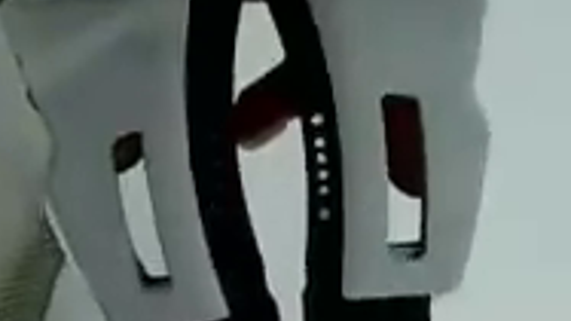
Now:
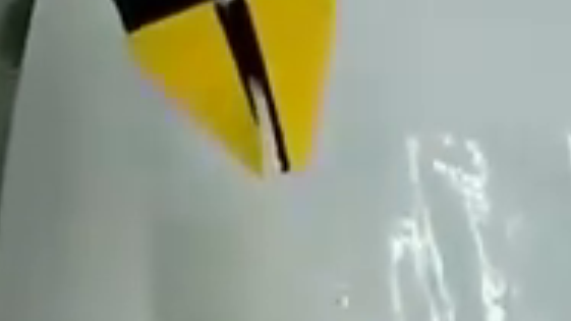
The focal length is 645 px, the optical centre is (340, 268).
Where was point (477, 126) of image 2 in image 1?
out of view
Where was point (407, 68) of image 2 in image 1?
out of view
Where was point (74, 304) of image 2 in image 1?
out of view
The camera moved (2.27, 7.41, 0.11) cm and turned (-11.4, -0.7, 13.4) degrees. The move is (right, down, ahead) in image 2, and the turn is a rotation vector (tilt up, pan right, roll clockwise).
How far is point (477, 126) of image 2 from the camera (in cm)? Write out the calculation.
Match in image 1: out of view, so can't triangulate
Estimated depth ≈ 25.6 cm
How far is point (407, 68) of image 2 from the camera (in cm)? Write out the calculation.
Match in image 1: out of view, so can't triangulate
Estimated depth ≈ 26.7 cm
